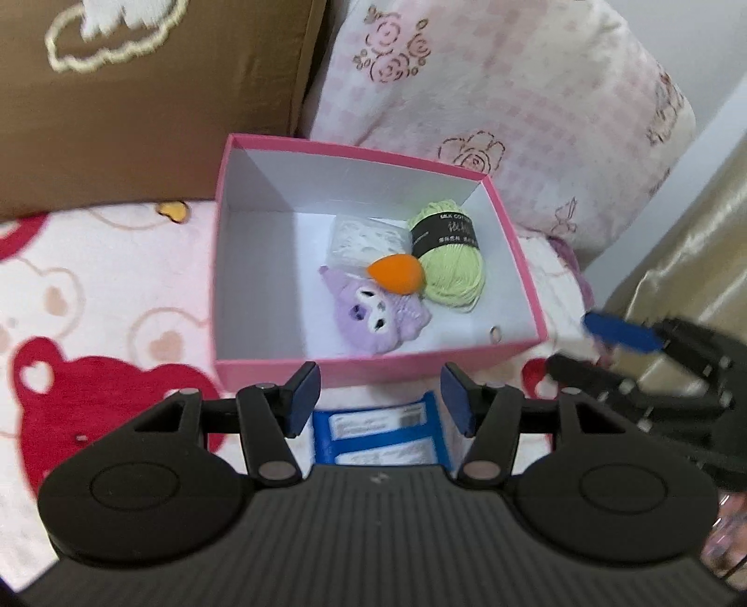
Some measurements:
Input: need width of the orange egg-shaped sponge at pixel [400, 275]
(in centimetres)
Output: 4.7
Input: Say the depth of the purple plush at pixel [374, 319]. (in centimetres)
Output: 32.7
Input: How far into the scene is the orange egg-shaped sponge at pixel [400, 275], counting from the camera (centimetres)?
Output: 33.7
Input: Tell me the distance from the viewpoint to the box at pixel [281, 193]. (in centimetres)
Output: 35.9
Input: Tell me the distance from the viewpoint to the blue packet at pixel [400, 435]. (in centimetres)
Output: 30.7
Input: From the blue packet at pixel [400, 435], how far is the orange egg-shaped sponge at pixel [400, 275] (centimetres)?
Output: 15.4
